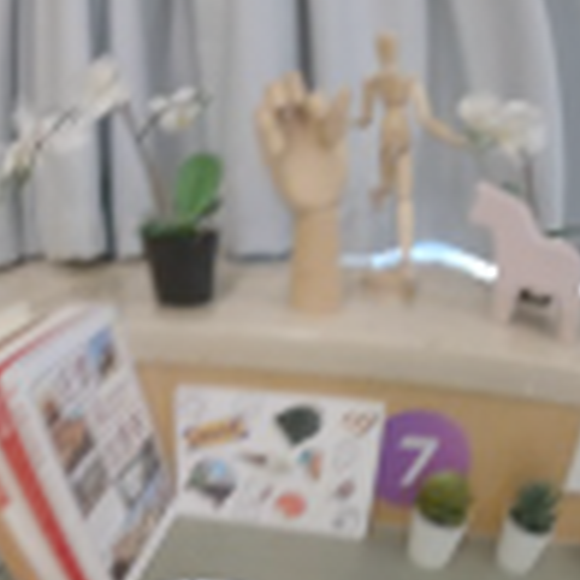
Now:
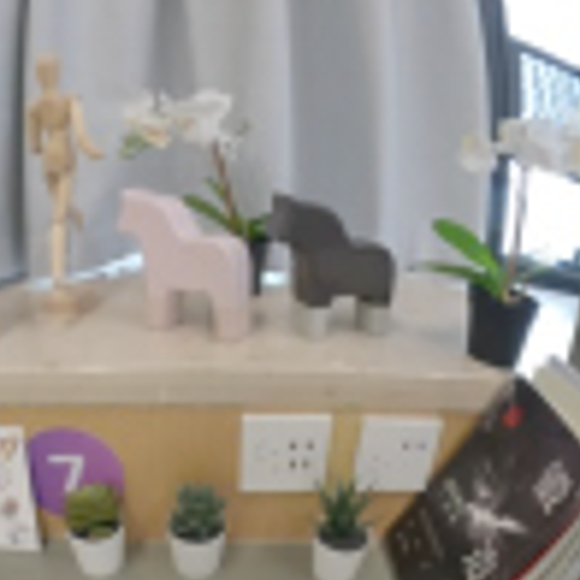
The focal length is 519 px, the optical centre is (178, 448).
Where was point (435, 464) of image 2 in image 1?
out of view
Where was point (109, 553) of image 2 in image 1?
[449, 543]
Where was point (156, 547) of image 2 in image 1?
[482, 540]
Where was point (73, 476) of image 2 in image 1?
[420, 461]
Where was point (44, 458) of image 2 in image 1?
[397, 440]
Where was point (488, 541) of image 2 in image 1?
out of view
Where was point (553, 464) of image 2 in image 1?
out of view
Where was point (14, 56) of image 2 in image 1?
[296, 26]
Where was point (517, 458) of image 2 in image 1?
out of view
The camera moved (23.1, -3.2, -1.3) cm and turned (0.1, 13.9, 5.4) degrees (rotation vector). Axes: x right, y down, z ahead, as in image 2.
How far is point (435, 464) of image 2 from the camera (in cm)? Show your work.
Same point in image 1: out of view, so can't triangulate
Depth ≈ 50.4 cm
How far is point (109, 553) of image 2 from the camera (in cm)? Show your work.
Same point in image 1: (449, 543)
Lens distortion: too large to triangulate
Depth ≈ 51.8 cm
